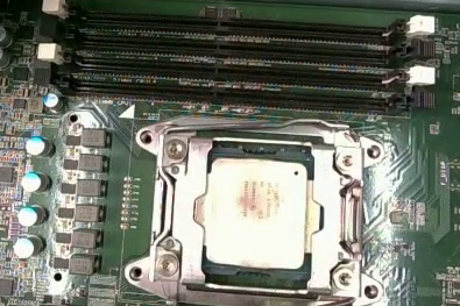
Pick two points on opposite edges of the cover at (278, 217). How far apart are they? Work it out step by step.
Real span ≈ 8.3 cm
Edges: (153, 214), (361, 219)
Span in pixels = √((361 - 153)² + (219 - 214)²) = 208 px
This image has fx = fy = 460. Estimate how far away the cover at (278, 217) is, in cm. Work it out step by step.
Distance from the camera = focal length · real span / span in pixels = 460 · 8.3 / 208 = 18.4 cm
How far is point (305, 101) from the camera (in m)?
0.192
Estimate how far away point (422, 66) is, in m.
0.177
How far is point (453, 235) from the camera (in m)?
0.185
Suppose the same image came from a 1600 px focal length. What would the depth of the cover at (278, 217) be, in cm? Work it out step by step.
Distance from the camera = focal length · real span / span in pixels = 1600 · 8.3 / 208 = 63.8 cm
